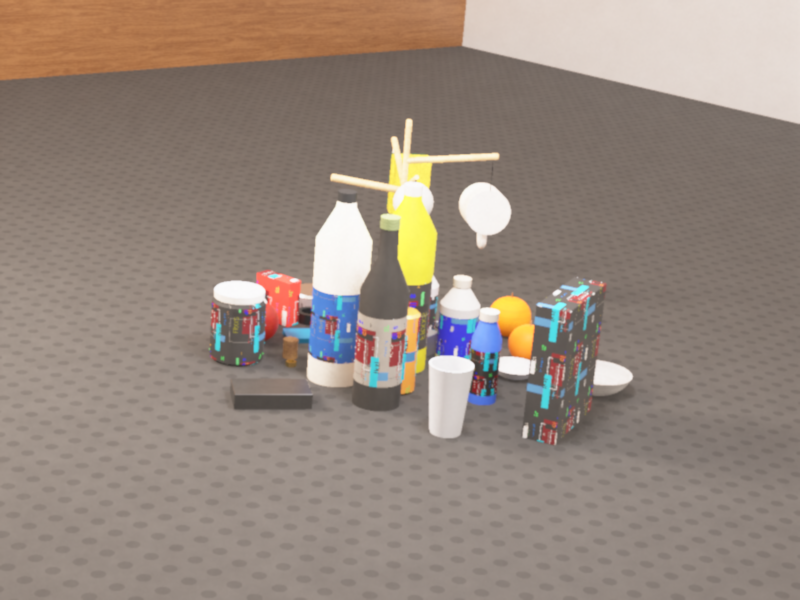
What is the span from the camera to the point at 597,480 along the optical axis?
86.46 inches

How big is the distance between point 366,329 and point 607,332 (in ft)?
2.13

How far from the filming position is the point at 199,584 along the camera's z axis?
5.975ft

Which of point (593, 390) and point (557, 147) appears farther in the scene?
point (557, 147)

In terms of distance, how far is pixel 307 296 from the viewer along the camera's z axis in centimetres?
277.4

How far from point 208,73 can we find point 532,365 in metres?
2.93

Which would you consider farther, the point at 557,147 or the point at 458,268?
the point at 557,147

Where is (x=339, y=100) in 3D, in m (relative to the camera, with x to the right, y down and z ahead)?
(-0.186, -0.612, 4.723)

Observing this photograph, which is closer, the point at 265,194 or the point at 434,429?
the point at 434,429

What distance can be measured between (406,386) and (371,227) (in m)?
0.98

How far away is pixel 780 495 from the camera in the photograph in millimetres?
2198

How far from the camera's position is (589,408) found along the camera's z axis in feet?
8.02

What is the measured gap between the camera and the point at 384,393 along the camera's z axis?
2.37 meters

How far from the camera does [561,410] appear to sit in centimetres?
229.8

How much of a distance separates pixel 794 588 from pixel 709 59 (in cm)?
349.6

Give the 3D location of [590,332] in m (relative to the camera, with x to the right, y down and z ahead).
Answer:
(0.292, 0.050, 2.357)

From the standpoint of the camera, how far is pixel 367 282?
7.652 ft
